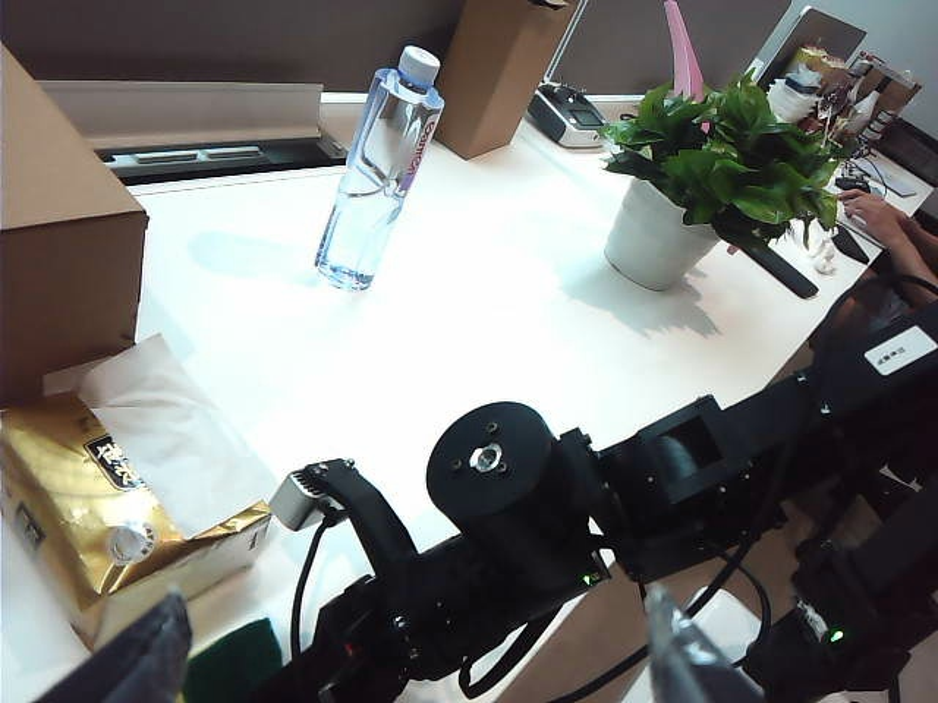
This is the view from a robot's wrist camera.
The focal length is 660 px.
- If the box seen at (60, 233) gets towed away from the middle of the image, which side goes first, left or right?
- left
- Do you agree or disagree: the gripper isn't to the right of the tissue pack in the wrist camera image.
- disagree
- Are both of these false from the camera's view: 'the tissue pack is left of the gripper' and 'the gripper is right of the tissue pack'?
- no
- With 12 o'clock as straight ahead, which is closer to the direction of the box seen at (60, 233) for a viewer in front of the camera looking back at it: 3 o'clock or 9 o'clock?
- 3 o'clock
